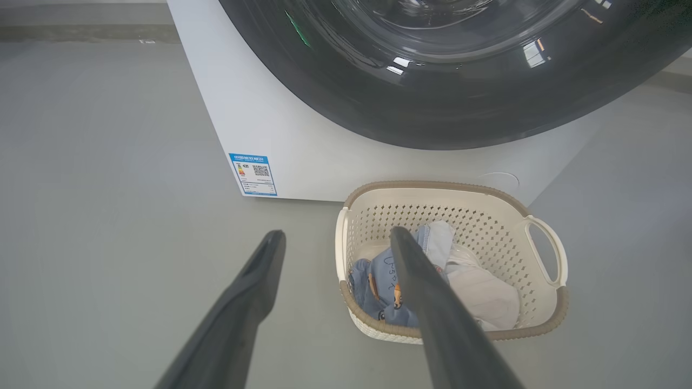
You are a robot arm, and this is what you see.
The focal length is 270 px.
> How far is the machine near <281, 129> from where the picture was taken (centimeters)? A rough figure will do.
39 centimeters
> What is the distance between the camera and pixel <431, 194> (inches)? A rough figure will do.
17 inches
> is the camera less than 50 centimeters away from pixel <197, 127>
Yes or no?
No
